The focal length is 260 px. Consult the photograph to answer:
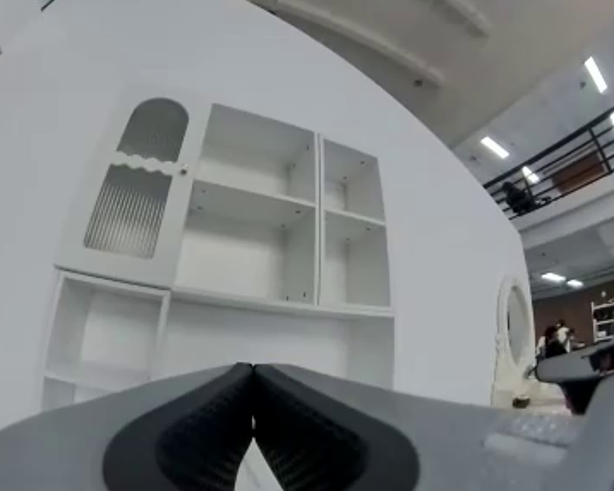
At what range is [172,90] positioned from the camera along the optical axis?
2.322 feet

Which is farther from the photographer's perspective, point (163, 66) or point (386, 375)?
point (163, 66)

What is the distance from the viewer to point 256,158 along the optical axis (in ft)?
3.484

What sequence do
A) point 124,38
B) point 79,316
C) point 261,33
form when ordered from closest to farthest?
1. point 79,316
2. point 124,38
3. point 261,33

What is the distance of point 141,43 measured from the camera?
98.8 centimetres

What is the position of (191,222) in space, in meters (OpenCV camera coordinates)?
(-0.413, -0.084, 0.862)

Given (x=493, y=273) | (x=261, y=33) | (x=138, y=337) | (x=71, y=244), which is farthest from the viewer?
(x=493, y=273)

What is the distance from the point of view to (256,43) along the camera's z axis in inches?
53.32

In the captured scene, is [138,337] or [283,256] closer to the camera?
[138,337]

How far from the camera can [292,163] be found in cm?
109.5

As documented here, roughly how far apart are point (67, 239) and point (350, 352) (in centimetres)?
102.9

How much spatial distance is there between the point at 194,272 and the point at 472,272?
163.0 cm

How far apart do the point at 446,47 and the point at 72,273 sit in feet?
23.227

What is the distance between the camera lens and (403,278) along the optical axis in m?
1.262

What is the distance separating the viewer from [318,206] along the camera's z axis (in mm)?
838

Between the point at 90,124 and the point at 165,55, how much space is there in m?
0.590

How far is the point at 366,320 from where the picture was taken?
0.974m

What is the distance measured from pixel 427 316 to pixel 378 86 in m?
1.618

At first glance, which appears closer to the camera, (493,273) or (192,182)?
(192,182)

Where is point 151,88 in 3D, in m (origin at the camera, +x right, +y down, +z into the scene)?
(-0.496, -0.532, 0.675)

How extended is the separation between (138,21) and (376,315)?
6.498 ft

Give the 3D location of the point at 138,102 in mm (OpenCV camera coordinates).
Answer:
(-519, -464, 641)

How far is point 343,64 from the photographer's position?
1690mm
